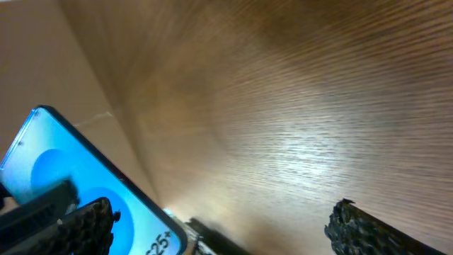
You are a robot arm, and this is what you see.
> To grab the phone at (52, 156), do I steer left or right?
Easy: left.
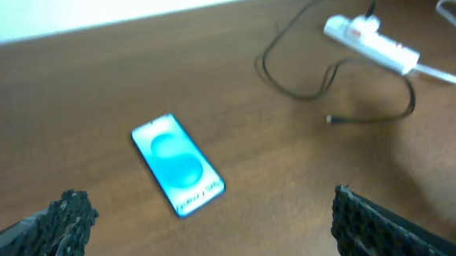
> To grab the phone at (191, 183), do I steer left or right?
Easy: left.
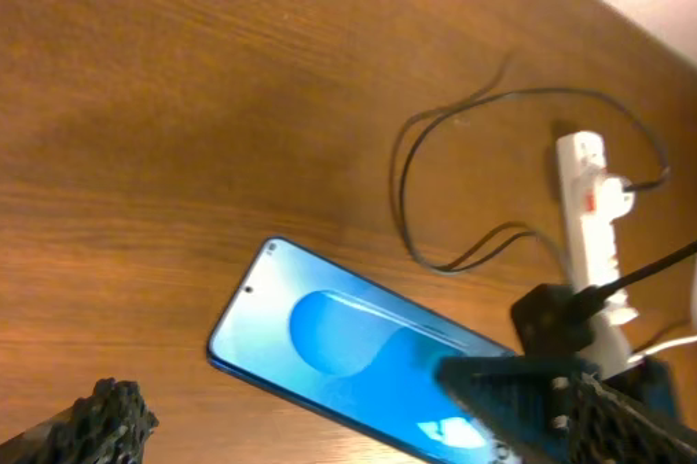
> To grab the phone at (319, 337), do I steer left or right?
Easy: left.
